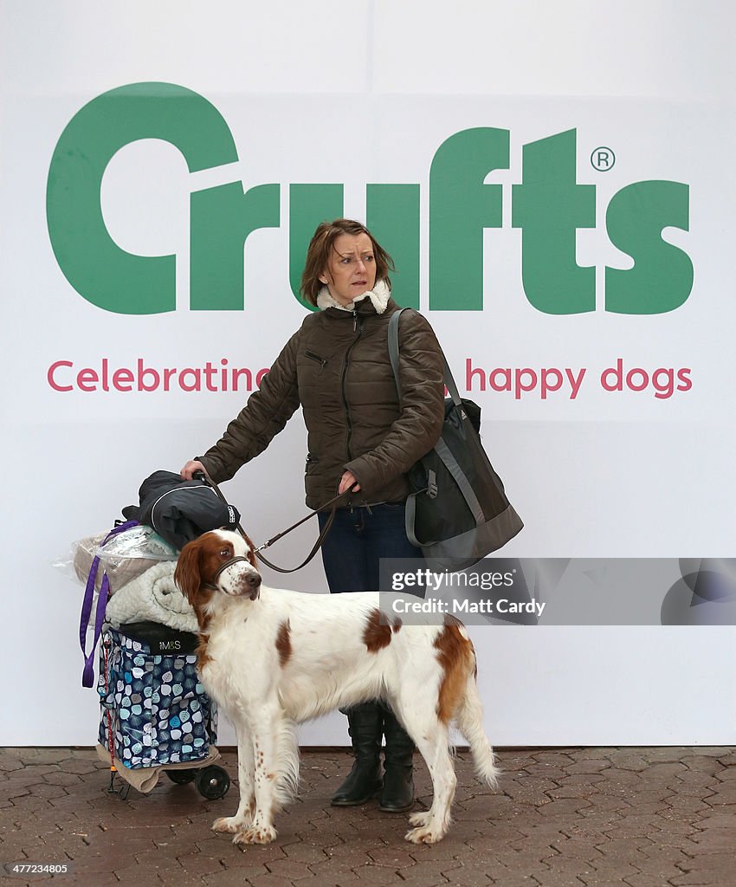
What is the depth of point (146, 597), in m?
4.43
